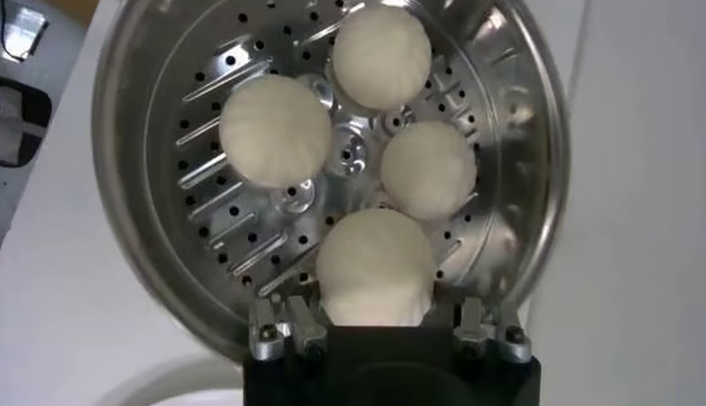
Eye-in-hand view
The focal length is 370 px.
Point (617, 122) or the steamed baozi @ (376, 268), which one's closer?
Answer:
That would be the steamed baozi @ (376, 268).
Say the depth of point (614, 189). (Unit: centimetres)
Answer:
Approximately 54.9 centimetres.
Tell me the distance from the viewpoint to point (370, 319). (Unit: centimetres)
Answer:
About 23.9 centimetres.
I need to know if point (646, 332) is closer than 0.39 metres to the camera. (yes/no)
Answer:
no
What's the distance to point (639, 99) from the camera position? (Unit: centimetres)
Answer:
About 56.6 centimetres from the camera.
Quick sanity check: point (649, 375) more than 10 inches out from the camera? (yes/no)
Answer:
yes
